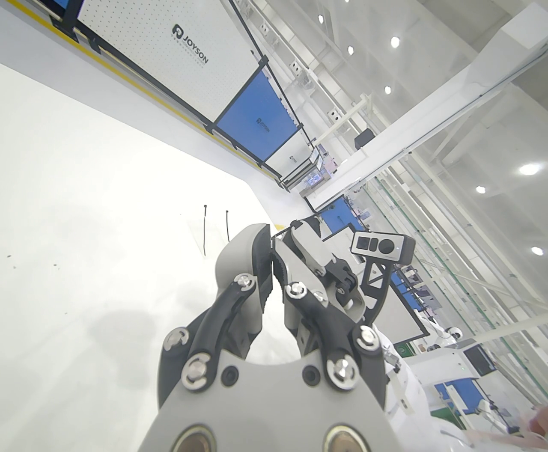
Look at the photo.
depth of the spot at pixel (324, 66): 4.326 metres
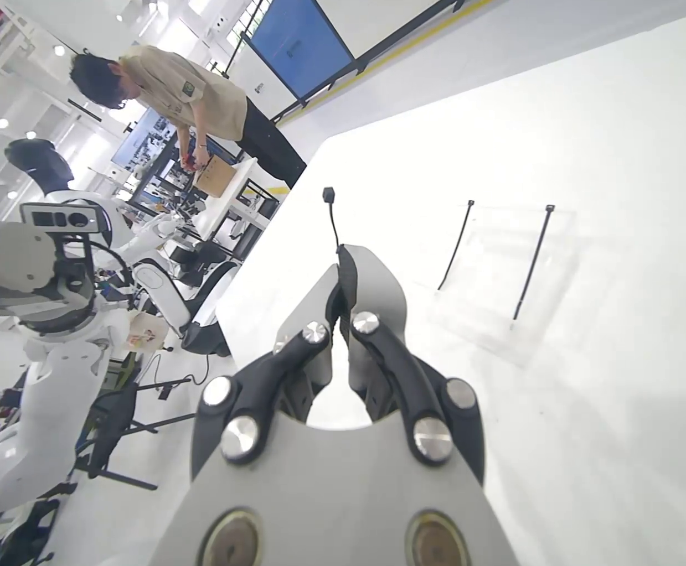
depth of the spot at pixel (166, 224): 1.447 metres
